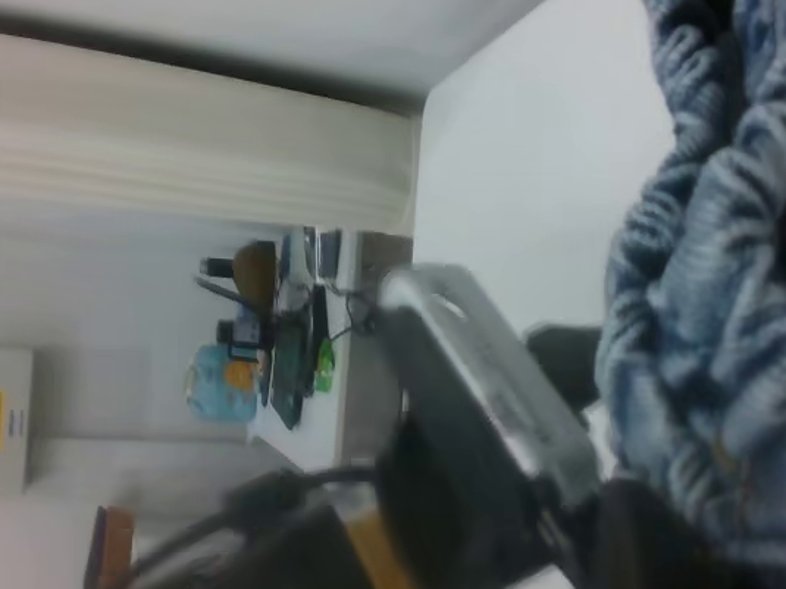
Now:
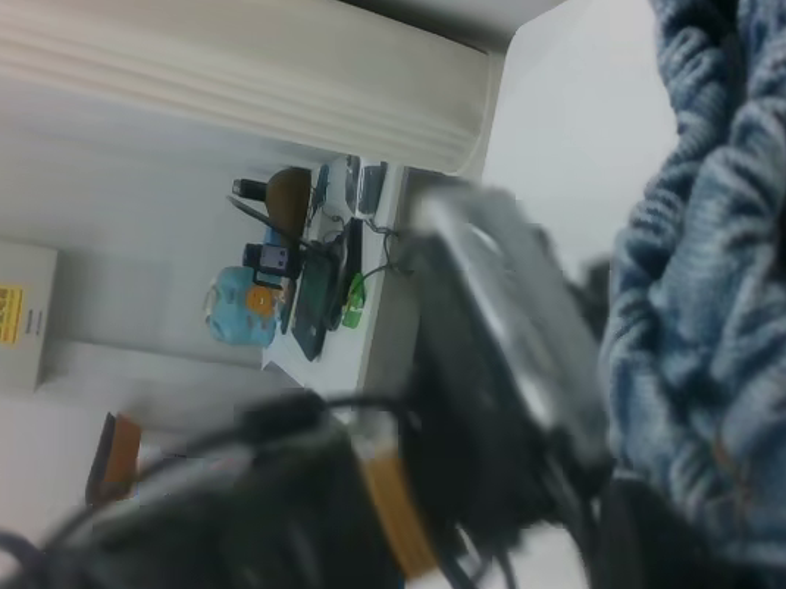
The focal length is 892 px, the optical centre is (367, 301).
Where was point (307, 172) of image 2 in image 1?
[271, 244]
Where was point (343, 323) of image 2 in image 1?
[316, 389]
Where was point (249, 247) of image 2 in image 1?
[221, 324]
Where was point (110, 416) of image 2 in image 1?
[102, 510]
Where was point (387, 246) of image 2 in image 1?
[349, 307]
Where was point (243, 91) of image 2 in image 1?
[180, 178]
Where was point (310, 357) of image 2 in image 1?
[290, 426]
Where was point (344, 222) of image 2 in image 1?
[309, 289]
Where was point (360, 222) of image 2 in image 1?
[323, 288]
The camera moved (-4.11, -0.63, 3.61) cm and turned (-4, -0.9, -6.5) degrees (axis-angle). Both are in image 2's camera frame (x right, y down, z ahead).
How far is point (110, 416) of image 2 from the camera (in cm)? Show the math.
Match in image 1: (102, 510)
Lens distortion: small
With the camera's turn undone = (102, 510) rotated by (4, 0.9, 6.5) degrees = (102, 415)
Parallax in x = 102 − 110 = -8 px, too small to triangulate
Estimated depth ≈ 322.3 cm
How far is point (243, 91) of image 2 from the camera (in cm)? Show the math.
Match in image 1: (180, 178)
Lens distortion: small
With the camera's turn undone = (180, 178) rotated by (4, 0.9, 6.5) degrees = (211, 95)
Parallax in x = 211 − 243 = -32 px
Pixels from centre = 211 − 367 = -156 px
Depth = (focal length × move right − pixels from centre × move ahead) ÷ parallax = (892 × (-4.11) − (-156) × 3.61) ÷ (-32) = (-3666.12 − (-563.16)) ÷ (-32) = -3102.96 ÷ (-32) = 97.0 cm
